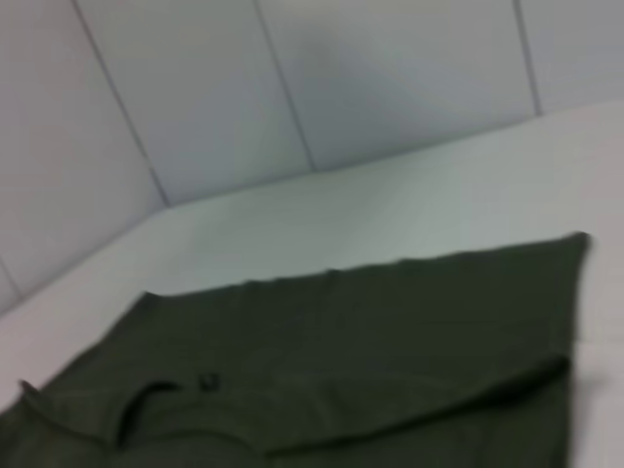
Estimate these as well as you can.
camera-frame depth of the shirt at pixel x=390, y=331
19.4 inches.
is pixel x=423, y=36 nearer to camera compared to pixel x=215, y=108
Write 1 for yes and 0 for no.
1
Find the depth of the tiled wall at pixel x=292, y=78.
I'd say 40.6 inches.
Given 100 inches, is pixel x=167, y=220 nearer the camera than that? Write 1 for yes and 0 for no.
1
